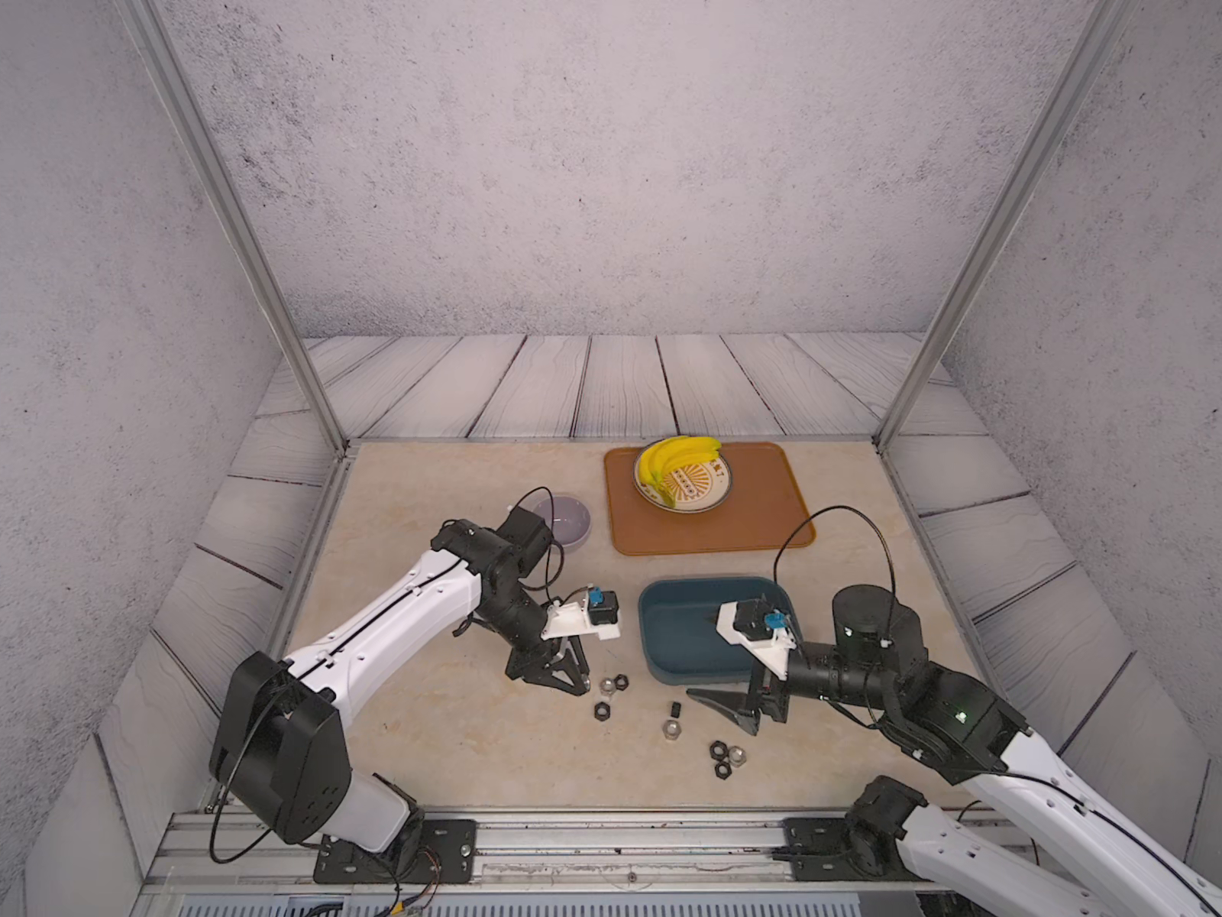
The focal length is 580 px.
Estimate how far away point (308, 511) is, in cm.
116.2
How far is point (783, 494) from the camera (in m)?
1.129
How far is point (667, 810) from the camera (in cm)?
79.1
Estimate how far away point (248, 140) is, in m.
0.826
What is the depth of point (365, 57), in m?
0.758
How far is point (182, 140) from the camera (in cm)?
79.7
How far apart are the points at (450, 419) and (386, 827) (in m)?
0.803
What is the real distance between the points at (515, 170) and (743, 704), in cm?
78.9
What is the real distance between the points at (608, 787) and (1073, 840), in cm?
51.6
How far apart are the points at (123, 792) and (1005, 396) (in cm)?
134.4
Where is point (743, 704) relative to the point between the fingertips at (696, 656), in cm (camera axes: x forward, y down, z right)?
-9.1, 1.9, 2.9
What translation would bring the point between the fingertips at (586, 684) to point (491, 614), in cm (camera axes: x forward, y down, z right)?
-7.0, -10.4, -10.8
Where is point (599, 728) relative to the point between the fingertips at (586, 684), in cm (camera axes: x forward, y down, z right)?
13.1, 11.1, 2.2
